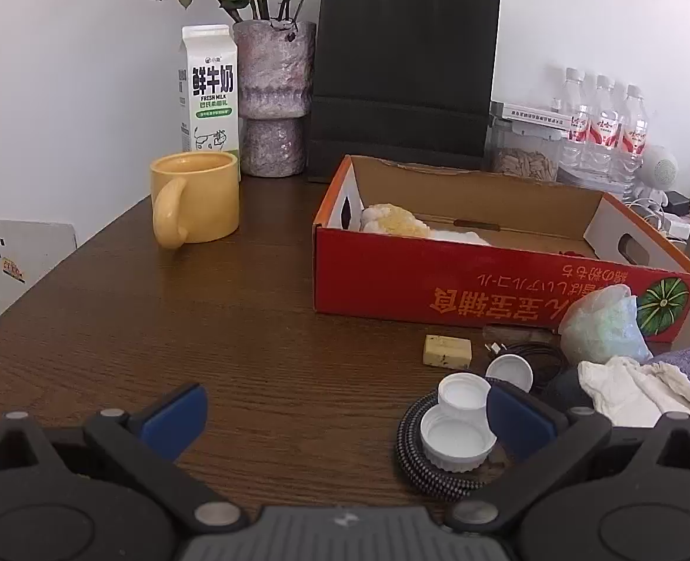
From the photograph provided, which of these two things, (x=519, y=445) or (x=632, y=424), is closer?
(x=519, y=445)

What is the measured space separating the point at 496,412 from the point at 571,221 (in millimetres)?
451

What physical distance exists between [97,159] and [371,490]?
835mm

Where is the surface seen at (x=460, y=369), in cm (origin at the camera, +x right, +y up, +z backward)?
(7.6, -5.9, -28.0)

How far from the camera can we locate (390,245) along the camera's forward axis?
0.968 ft

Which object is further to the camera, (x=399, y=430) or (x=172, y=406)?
(x=399, y=430)

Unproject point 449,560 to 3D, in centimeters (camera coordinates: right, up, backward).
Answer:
(1.4, -3.7, -4.9)

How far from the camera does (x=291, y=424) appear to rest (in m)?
0.235

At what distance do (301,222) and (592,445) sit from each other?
0.442 metres

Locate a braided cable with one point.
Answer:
[421,464]

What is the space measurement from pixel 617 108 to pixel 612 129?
0.047 metres

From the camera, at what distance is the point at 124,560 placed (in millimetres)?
45

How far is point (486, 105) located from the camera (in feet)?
1.828

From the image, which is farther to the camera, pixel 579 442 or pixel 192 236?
pixel 192 236

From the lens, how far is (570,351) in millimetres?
257

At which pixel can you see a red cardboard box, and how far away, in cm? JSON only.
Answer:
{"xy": [497, 291], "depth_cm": 30.3}

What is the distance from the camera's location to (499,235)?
49.4cm

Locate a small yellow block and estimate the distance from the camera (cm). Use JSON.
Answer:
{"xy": [447, 349], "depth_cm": 28.1}

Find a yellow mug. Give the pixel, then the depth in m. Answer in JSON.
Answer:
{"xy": [195, 205], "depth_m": 0.408}

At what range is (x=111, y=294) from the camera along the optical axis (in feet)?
1.112

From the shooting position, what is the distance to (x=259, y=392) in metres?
0.255
